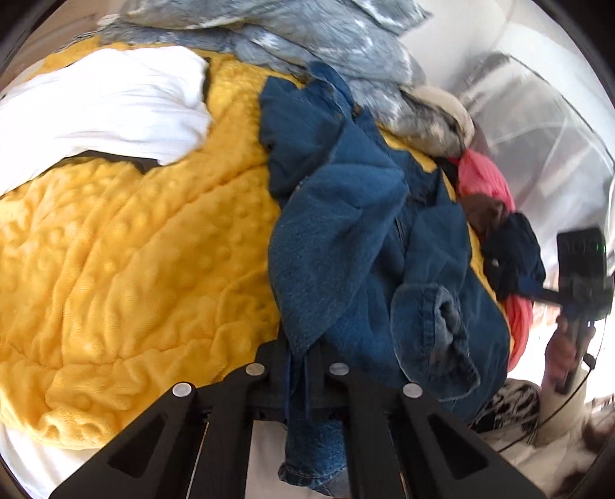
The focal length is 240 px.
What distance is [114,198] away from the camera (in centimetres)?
13.2

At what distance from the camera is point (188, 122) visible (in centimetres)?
17.6

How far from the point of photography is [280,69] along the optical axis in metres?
0.42

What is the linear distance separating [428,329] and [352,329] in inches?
2.92

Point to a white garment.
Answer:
(100, 108)

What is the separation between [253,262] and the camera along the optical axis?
0.574 ft

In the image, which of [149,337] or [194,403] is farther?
[149,337]

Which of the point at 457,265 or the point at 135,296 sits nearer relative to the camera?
the point at 135,296

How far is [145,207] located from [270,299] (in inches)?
4.52

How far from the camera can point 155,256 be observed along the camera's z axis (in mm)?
125

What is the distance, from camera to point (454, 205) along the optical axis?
357mm

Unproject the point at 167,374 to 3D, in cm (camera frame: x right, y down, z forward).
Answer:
(-6.6, 5.5, 9.5)

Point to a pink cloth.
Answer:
(484, 176)

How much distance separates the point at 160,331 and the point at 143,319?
0.01 m

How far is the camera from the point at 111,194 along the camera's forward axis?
0.13 m

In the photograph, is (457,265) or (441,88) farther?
(441,88)

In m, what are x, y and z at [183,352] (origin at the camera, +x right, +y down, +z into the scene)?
(-0.061, 0.047, 0.108)

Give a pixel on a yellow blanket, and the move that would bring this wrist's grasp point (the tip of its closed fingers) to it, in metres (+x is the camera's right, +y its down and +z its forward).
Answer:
(135,249), offset (-0.105, -0.044, -0.006)

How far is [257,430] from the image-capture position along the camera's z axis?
0.12 meters

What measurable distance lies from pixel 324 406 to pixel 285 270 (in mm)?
62
